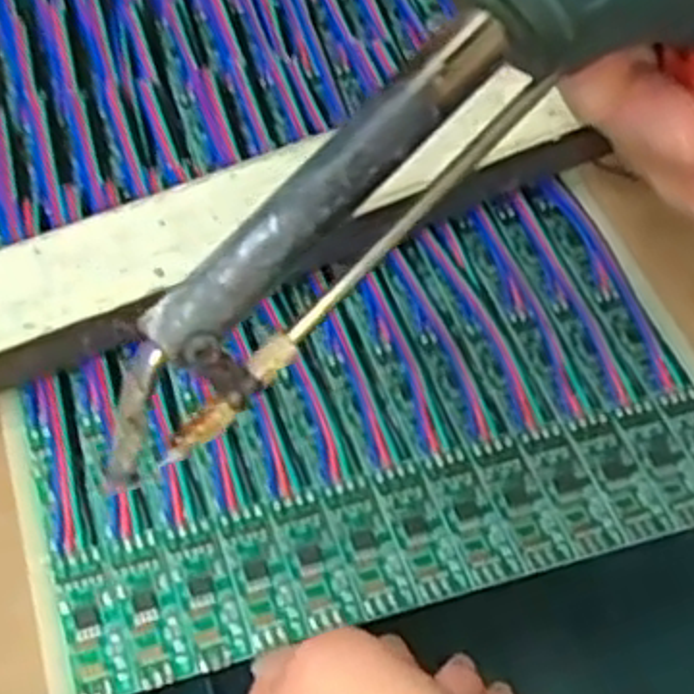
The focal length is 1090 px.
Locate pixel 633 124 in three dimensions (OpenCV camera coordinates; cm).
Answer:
(5.7, -4.5, 22.2)

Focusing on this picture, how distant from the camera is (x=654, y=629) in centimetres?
27.9

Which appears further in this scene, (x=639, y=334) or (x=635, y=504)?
(x=639, y=334)

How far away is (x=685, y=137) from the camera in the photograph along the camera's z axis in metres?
0.22

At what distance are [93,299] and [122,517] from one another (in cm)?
4.9

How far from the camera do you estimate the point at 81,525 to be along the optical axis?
0.24 metres

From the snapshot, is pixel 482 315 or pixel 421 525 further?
pixel 482 315

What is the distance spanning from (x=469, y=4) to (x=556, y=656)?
15.9 cm

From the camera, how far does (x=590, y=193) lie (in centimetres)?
29.6

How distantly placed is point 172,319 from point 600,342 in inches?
5.06

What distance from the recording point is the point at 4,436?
24.8cm

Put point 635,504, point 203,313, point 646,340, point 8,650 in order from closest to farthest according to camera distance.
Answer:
1. point 203,313
2. point 8,650
3. point 635,504
4. point 646,340

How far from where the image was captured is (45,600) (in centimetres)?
22.8

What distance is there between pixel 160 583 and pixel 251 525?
0.02m

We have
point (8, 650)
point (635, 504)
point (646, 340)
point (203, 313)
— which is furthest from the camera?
point (646, 340)

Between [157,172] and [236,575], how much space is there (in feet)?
0.37

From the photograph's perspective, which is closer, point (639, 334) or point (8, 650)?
point (8, 650)

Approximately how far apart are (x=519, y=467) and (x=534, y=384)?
0.078ft

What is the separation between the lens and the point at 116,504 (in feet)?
0.79

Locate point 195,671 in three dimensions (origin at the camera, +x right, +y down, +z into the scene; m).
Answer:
(-0.031, 0.065, 0.222)

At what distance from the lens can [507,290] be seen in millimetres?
284

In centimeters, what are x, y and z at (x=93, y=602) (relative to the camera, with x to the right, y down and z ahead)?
(-5.3, 5.3, 22.8)

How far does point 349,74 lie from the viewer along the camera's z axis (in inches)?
12.72
